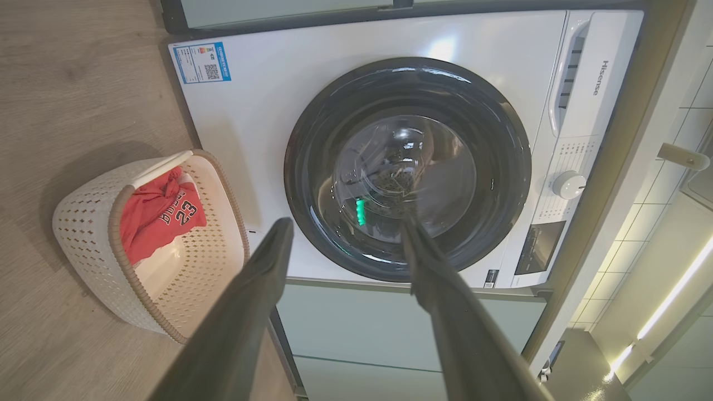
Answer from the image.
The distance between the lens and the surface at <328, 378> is 1.133 meters.
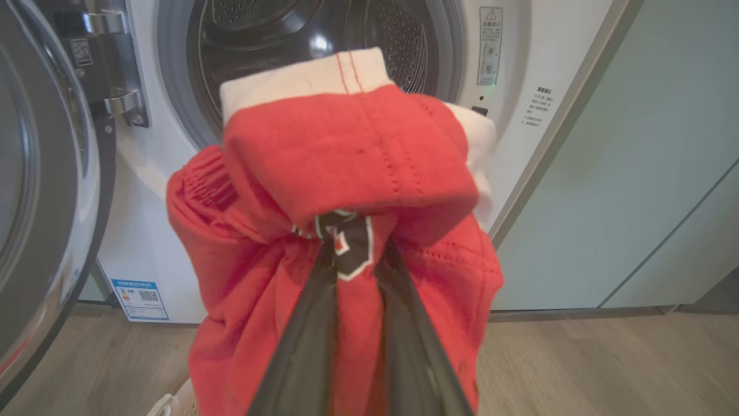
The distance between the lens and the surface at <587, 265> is 0.584 meters.
